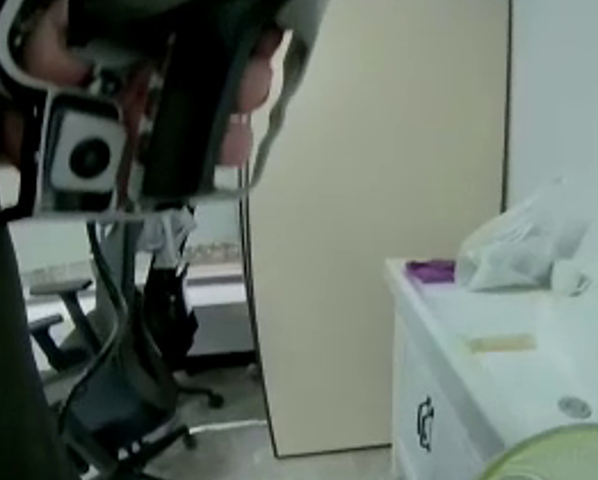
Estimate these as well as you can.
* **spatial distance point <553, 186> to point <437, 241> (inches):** 20.4
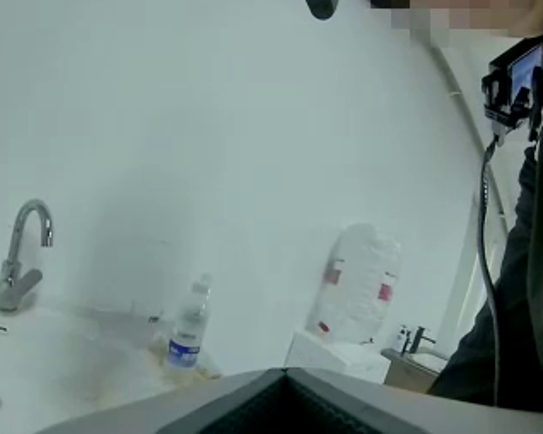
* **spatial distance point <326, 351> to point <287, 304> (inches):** 9.3
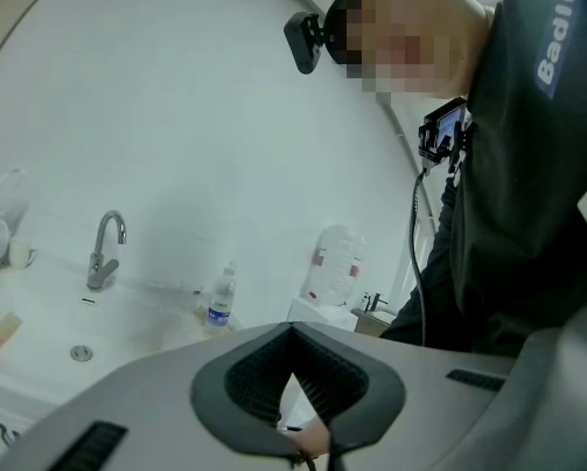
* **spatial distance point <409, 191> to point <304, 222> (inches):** 74.0
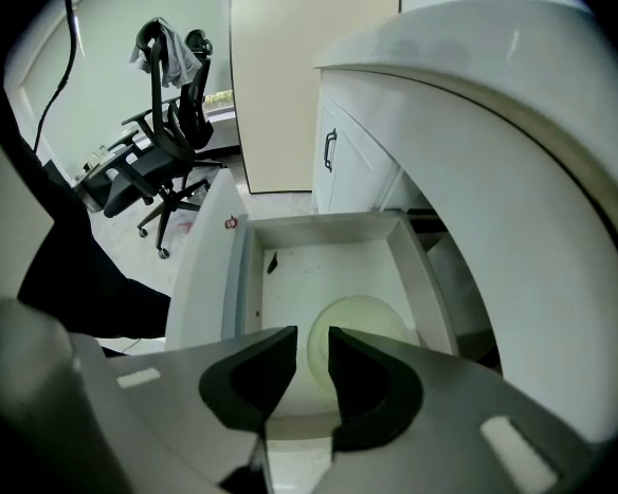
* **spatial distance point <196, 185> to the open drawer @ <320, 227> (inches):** 51.9
